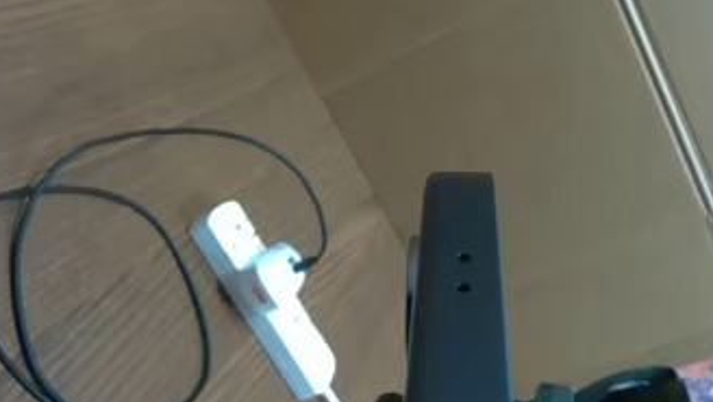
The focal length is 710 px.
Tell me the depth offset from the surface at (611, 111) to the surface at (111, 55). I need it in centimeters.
-22.9 centimetres

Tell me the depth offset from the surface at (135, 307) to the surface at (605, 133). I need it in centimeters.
33.3 centimetres

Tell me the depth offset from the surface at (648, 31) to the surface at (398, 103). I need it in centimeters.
13.8 centimetres

